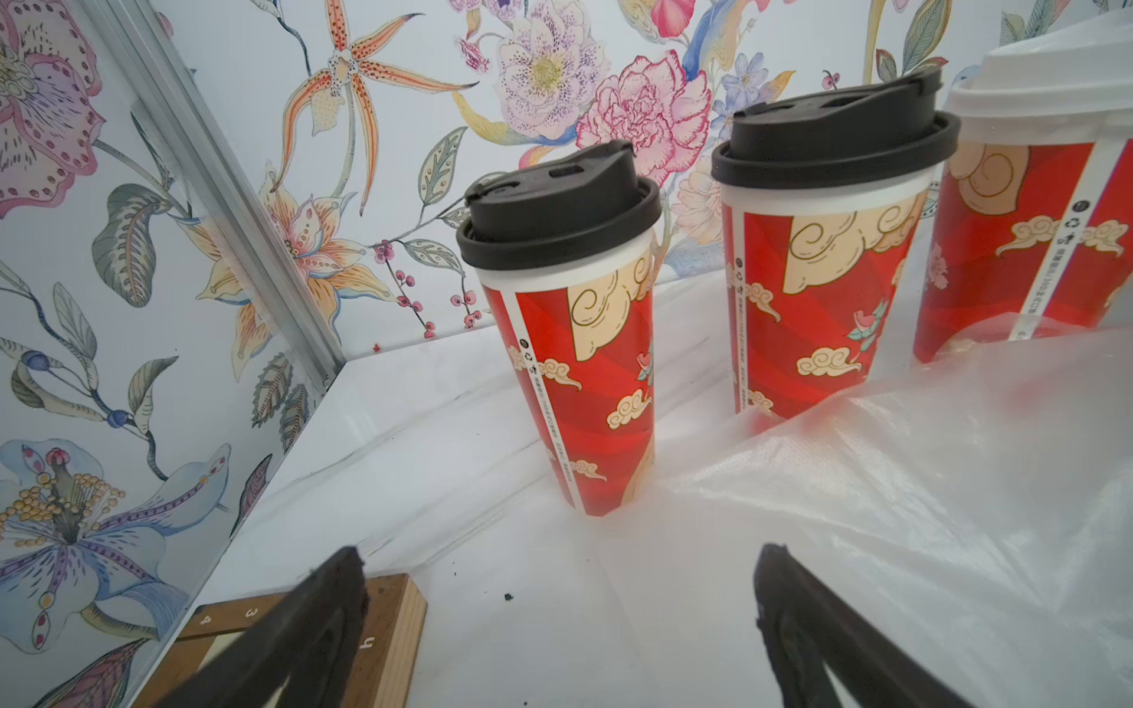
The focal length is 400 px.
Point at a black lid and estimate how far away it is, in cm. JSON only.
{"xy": [556, 212], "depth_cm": 14.2}
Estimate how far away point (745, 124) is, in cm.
16.1
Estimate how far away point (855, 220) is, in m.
0.146
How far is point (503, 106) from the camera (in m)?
0.424
